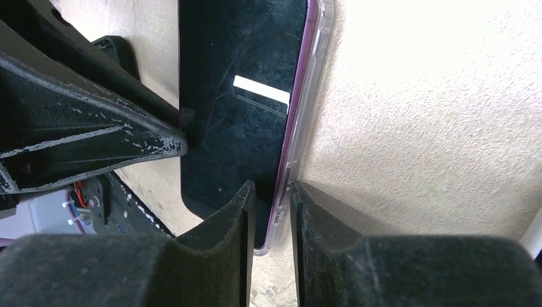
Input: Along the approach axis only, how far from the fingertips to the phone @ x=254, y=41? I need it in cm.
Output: Close to 3.6cm.
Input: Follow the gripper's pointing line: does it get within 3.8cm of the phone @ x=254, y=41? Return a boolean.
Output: False
